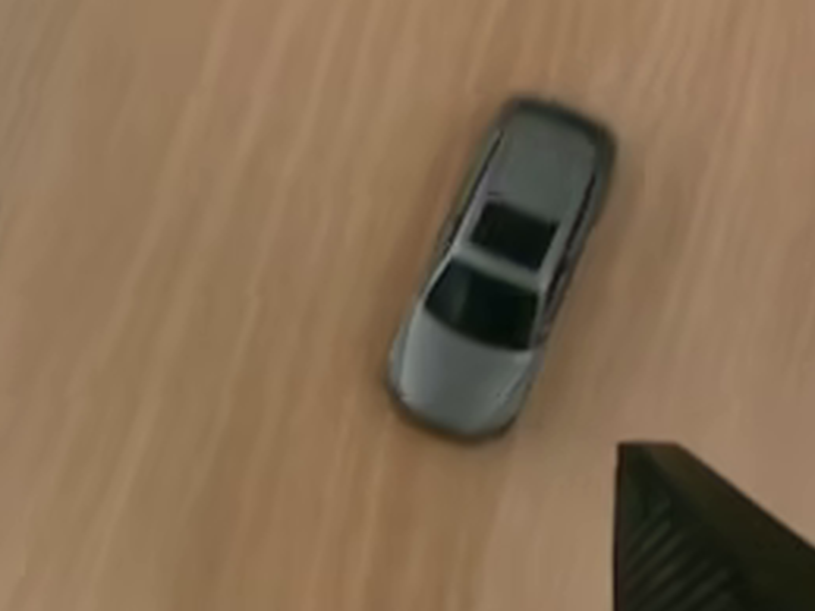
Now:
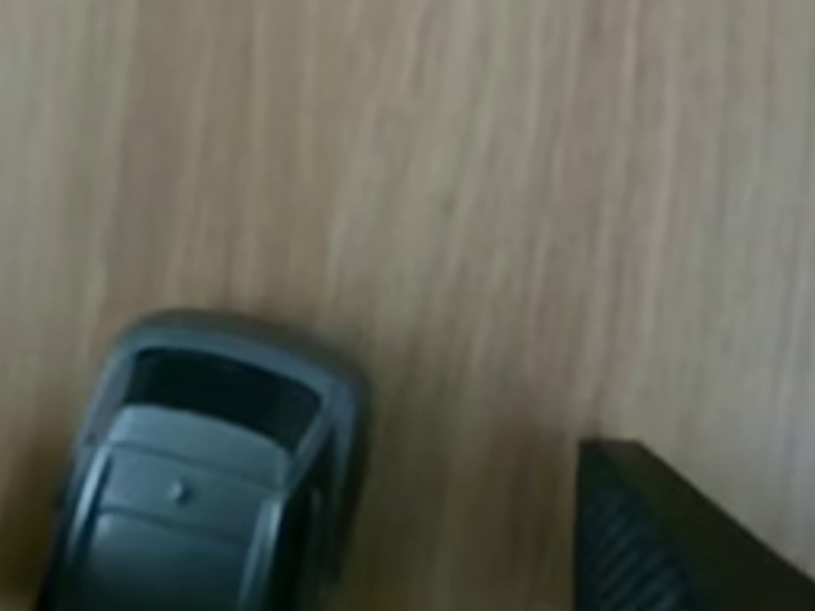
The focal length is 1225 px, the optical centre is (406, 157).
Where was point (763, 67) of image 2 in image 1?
[784, 55]
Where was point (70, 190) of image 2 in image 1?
[450, 48]
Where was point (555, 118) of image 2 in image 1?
[686, 59]
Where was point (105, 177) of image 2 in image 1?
[468, 46]
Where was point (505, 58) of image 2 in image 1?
[665, 28]
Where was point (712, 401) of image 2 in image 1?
[747, 199]
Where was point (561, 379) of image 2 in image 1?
[676, 176]
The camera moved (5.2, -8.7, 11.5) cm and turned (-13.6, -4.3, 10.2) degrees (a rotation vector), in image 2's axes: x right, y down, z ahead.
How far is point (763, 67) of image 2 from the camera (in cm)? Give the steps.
In image 1: (784, 55)
Lens distortion: small
Without the rotation = (784, 55) rotated by (13.6, 4.3, -10.2) degrees = (859, -337)
Parallax in y = -337 − 67 = -404 px
Pixels from centre = -337 − 157 = -494 px
Depth = (focal length × move down − pixels from centre × move ahead) ÷ parallax = (1225 × (-8.7) − (-494) × 11.5) ÷ (-404) = (-10657.5 − (-5681)) ÷ (-404) = -4976.5 ÷ (-404) = 12.3 cm
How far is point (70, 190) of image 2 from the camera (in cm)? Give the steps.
In image 1: (450, 48)
Lens distortion: small
Without the rotation = (450, 48) rotated by (13.6, 4.3, -10.2) degrees = (499, -272)
Parallax in y = -272 − 190 = -462 px
Pixels from centre = -272 − 157 = -429 px
Depth = (focal length × move down − pixels from centre × move ahead) ÷ parallax = (1225 × (-8.7) − (-429) × 11.5) ÷ (-462) = (-10657.5 − (-4933.5)) ÷ (-462) = -5724 ÷ (-462) = 12.4 cm
